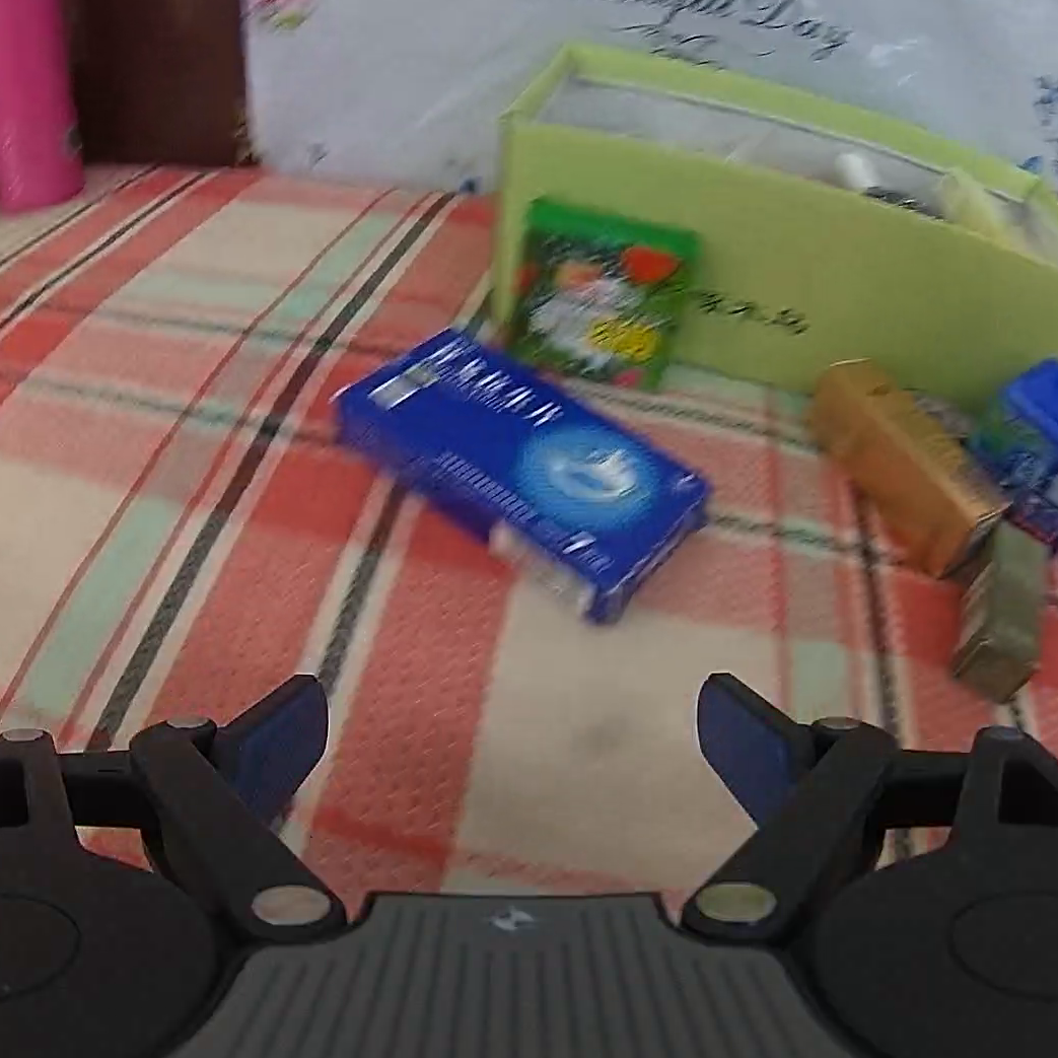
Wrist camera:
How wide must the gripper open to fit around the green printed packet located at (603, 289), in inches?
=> It's about 2.3 in across.
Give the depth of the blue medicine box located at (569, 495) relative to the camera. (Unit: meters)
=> Roughly 0.213 m.
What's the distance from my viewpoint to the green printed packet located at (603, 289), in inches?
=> It's 9.8 in away.
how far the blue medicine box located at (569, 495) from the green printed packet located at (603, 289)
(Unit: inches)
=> Roughly 3.2 in in a straight line.
